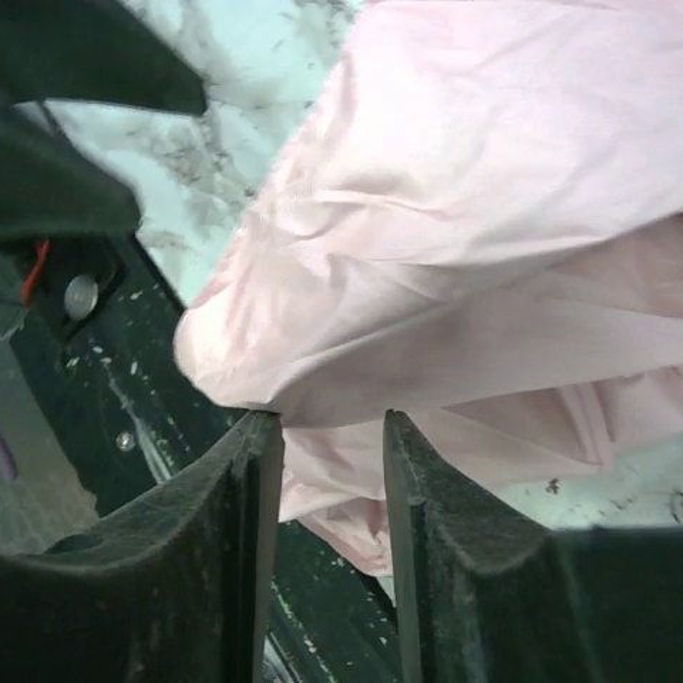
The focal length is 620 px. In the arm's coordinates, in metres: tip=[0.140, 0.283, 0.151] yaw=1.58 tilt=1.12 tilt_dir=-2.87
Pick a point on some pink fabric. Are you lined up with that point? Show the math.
Pink fabric: at (602, 192)
Where the gripper would land if lowered straight down: (330, 423)
Error right in the image ≈ 0.067 m
Error up in the image ≈ 0.035 m
Image right, in the arm's axes = (cos(yaw), sin(yaw)) = (cos(1.58), sin(1.58)) = (-0.009, 1.000)
Image up, in the arm's axes = (-sin(yaw), cos(yaw)) = (-1.000, -0.009)
Move = error right × image right + error up × image up = 0.067 × (-0.009, 1.000) + 0.035 × (-1.000, -0.009) = (-0.036, 0.067) m
Target = tip + move = (0.140, 0.283) + (-0.036, 0.067) = (0.104, 0.350) m
Distance to move = √((-0.036)² + 0.067²) = 0.076 m
Lined up (within 0.02 m)? 0.076 ≥ 0.02, so no
